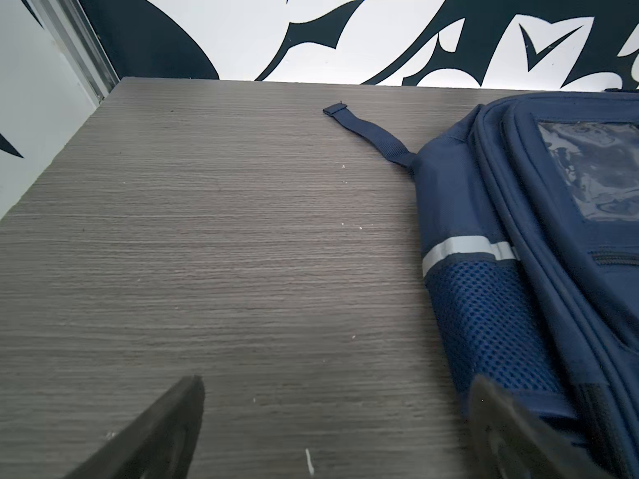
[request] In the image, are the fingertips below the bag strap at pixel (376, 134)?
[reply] yes
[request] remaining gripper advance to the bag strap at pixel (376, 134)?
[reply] 25.7 cm
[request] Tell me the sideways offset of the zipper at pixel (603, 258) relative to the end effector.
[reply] right by 14.3 cm
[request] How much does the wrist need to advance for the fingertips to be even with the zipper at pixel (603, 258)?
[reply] 6.0 cm
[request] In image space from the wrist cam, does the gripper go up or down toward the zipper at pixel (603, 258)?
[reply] up
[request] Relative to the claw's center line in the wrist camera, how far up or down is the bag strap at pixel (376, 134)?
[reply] up by 4.6 cm
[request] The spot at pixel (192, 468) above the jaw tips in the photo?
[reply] no
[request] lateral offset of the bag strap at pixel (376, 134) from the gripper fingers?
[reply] right by 5.5 cm
